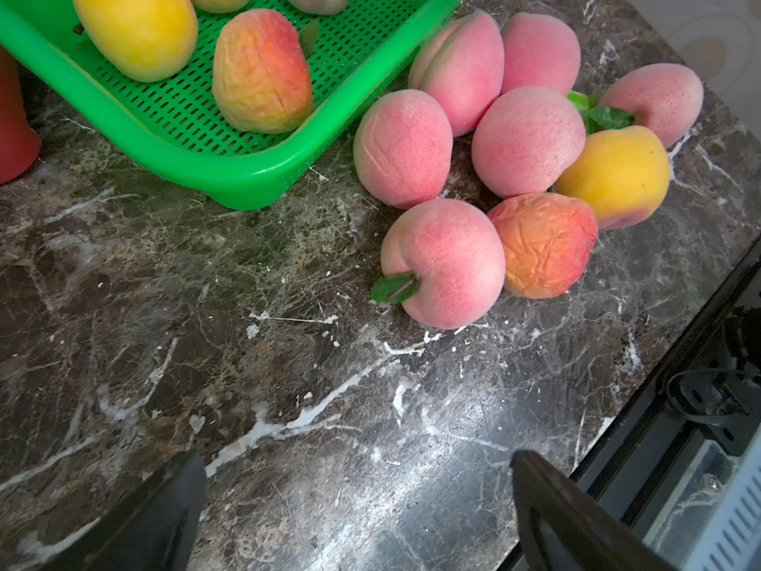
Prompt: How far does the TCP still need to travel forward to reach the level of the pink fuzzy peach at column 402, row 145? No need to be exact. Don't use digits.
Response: Seventeen centimetres

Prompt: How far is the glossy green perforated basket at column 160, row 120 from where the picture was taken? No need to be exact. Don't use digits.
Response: Twenty-five centimetres

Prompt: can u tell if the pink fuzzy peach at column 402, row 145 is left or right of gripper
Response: Right

